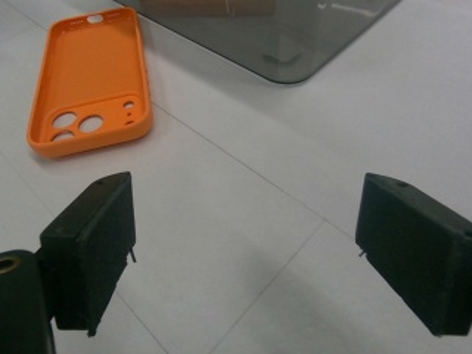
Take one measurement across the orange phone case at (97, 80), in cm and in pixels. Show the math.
Physical size ≈ 7.7 cm
Opposite edges: (36, 92), (145, 72)
Size in the image = √((145 - 36)² + (92 - 72)²) = 111 px
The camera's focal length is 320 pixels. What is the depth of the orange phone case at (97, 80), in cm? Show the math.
Depth = focal length · physical size / size in the image = 320 · 7.7 / 111 = 22.2 cm
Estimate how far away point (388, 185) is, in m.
0.09
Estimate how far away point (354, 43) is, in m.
0.23
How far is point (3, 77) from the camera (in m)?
0.25
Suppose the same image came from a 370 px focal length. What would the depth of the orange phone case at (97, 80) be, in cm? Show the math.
Depth = focal length · physical size / size in the image = 370 · 7.7 / 111 = 25.7 cm
